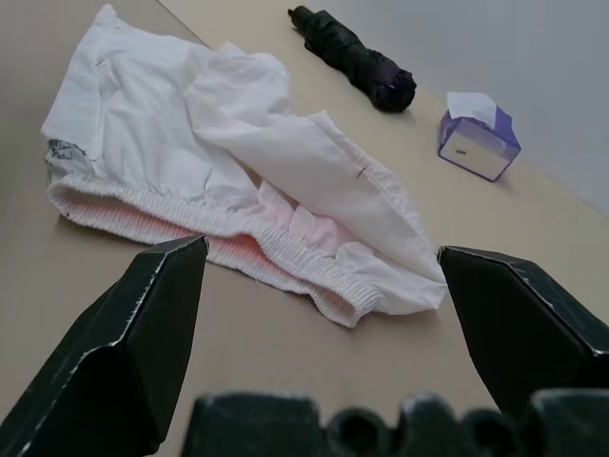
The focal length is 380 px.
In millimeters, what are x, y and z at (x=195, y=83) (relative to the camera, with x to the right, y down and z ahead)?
(-98, -135, 351)

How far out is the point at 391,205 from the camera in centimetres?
29.1

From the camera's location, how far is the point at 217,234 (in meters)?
0.274

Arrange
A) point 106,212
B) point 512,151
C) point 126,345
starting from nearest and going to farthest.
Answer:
point 126,345
point 106,212
point 512,151

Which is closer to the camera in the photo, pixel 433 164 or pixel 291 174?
pixel 291 174

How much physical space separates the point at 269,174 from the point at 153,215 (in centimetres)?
9.8

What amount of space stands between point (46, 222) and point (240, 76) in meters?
0.216

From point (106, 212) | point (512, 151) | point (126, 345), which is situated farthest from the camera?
point (512, 151)

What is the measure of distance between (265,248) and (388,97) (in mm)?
359

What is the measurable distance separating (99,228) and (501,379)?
24.3 cm

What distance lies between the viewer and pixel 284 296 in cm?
26.2

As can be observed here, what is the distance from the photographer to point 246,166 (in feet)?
1.057

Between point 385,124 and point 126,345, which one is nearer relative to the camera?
point 126,345

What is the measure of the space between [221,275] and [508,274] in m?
0.208

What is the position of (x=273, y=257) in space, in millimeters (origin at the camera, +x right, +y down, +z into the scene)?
(-19, 21, 270)

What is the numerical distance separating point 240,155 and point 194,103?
75mm

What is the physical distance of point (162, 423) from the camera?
0.067m

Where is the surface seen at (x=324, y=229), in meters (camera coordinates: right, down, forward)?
(0.019, 0.001, 0.308)

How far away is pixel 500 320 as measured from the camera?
2.93 inches

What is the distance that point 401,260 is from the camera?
0.299m

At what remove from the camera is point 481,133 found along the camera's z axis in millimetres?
492

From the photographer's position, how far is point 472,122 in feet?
1.607

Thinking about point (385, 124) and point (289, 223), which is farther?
point (385, 124)
